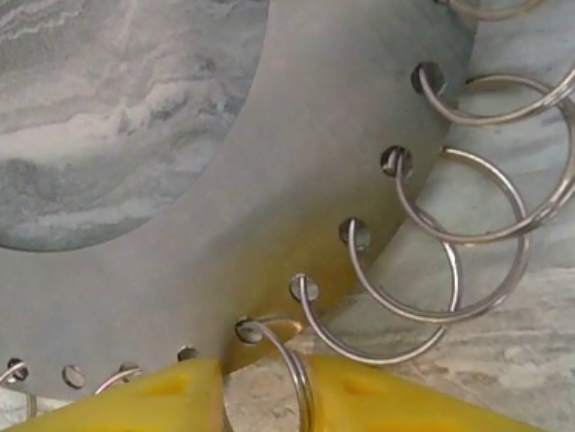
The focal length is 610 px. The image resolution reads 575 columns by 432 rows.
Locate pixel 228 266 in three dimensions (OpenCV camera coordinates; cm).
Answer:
(-0.9, 0.8, 9.5)

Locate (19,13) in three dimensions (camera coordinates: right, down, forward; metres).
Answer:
(-0.043, -0.033, 0.092)

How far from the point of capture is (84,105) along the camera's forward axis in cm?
9.4

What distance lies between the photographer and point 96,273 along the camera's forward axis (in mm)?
102

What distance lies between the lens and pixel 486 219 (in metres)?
0.085

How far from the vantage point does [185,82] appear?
0.089m

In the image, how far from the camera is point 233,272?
0.311 ft

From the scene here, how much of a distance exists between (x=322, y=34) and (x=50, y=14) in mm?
44

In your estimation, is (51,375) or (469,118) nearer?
(469,118)

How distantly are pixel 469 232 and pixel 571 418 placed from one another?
0.100ft

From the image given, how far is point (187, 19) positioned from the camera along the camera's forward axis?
87mm

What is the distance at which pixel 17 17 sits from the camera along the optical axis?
9.3 centimetres

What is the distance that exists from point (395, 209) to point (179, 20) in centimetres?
4.2

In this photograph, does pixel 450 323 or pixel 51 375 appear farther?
pixel 51 375

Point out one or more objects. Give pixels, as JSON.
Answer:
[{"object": "keyring", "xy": [426, 108]}]

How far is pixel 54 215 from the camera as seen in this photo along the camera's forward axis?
10.1 centimetres

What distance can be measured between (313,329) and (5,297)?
0.186 feet
